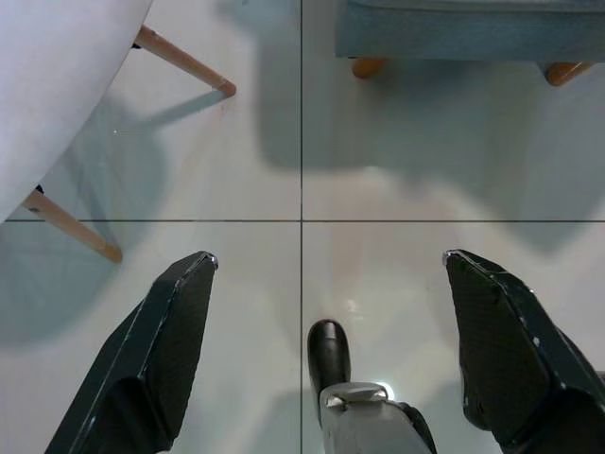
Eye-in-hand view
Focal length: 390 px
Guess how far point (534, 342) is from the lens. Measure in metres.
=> 0.07
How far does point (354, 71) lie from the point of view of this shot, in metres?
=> 0.71
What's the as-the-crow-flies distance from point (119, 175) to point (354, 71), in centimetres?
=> 46
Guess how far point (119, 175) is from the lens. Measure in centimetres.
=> 68
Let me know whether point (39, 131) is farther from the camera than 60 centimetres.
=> No
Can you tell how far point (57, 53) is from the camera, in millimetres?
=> 272
